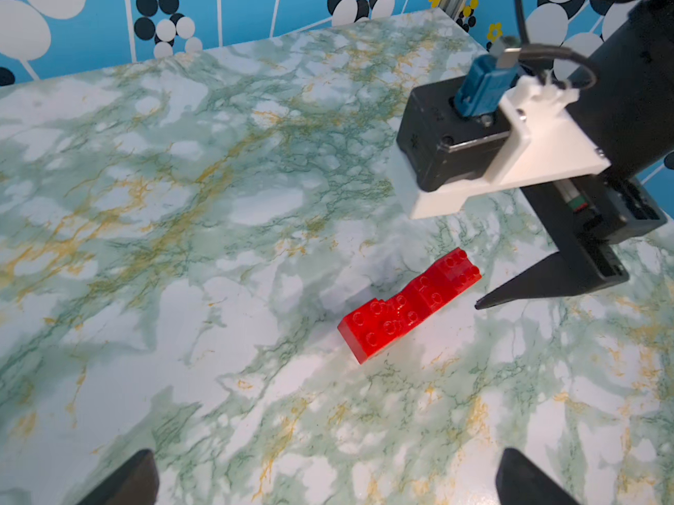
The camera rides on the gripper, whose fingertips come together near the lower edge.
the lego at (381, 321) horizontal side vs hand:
Right
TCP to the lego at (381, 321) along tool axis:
15 centimeters
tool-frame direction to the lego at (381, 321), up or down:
Down
